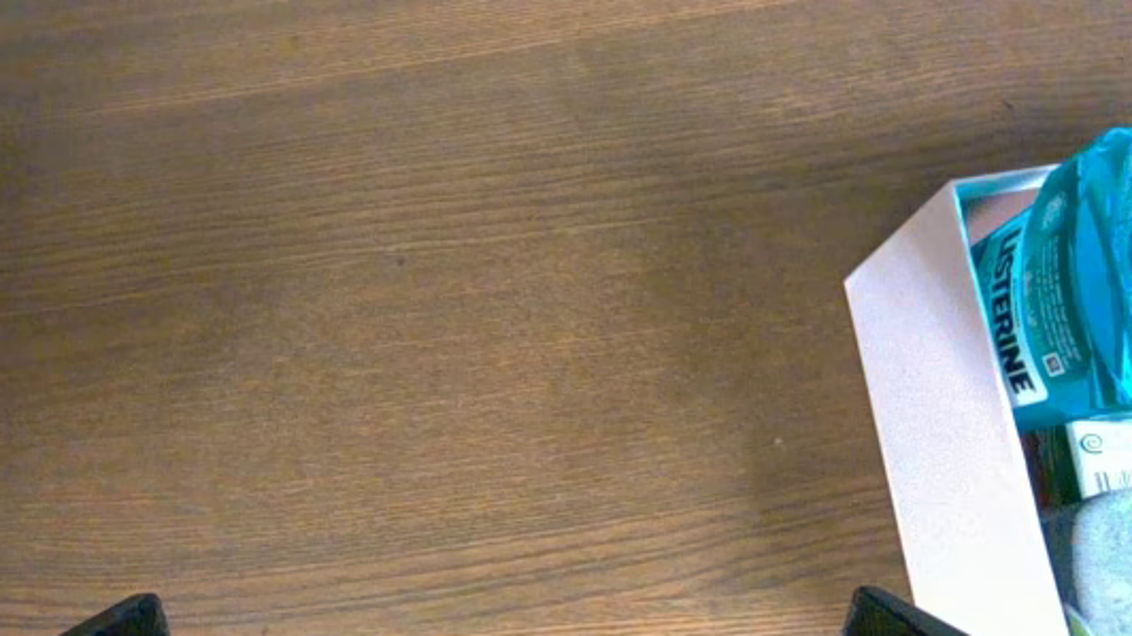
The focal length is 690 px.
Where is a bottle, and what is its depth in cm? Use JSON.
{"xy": [1086, 264], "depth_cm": 18.0}
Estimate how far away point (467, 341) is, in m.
0.326
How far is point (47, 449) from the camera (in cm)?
33.9
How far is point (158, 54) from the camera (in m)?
0.380
